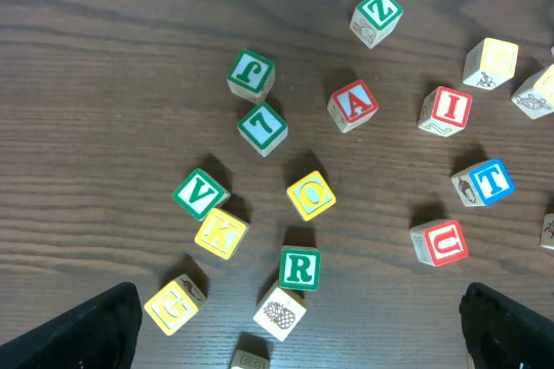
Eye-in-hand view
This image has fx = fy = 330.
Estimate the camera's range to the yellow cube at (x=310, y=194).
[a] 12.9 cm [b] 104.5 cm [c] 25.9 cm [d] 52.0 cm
c

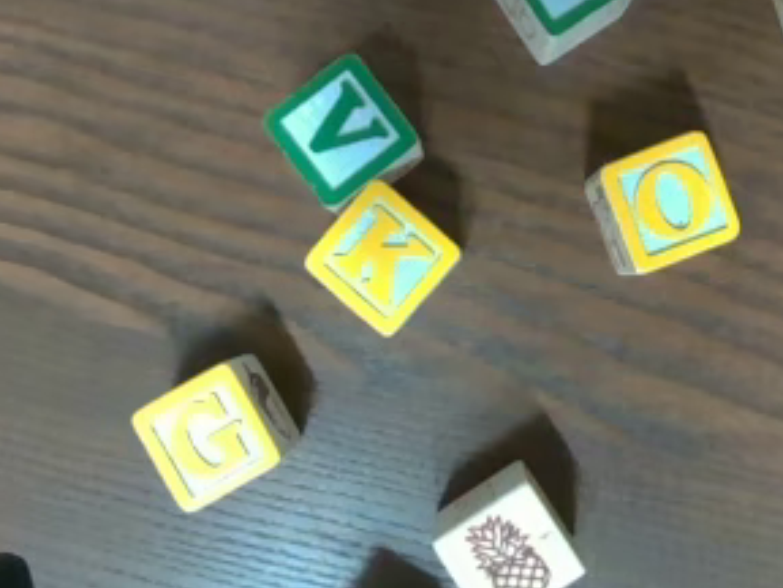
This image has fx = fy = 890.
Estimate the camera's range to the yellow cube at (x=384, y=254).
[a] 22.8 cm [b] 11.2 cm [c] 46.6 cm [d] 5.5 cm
a

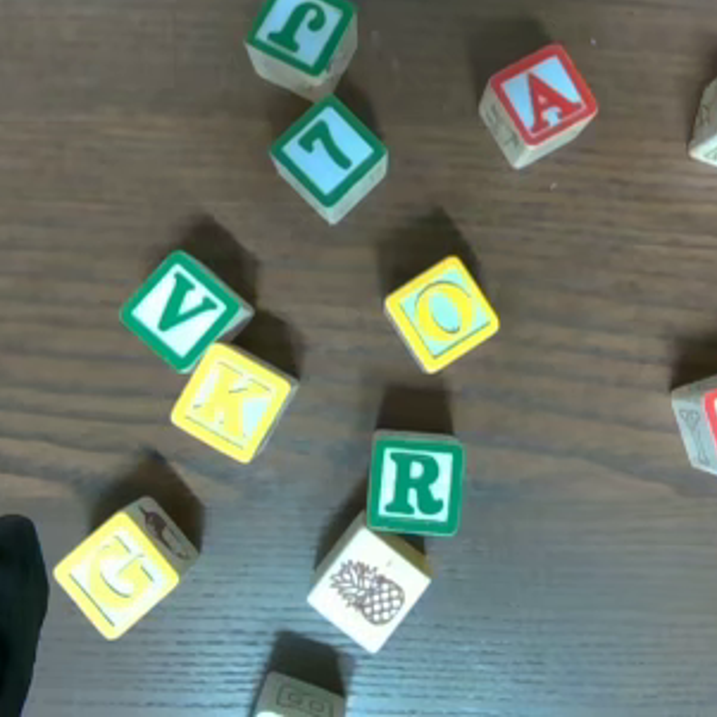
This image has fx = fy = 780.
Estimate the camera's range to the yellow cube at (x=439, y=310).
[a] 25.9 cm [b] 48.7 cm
a

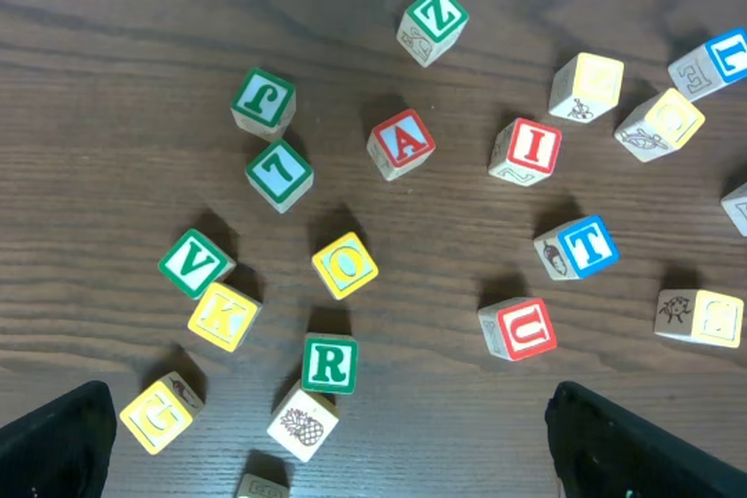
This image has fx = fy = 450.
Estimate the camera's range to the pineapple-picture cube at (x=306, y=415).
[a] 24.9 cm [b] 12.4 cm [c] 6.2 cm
a

